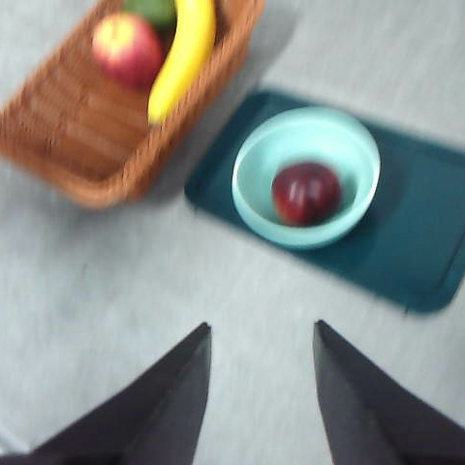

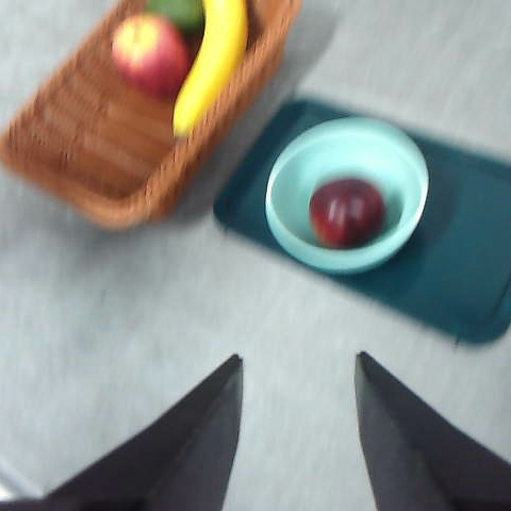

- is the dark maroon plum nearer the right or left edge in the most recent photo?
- Right.
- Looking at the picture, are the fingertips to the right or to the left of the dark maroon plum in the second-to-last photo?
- Left.
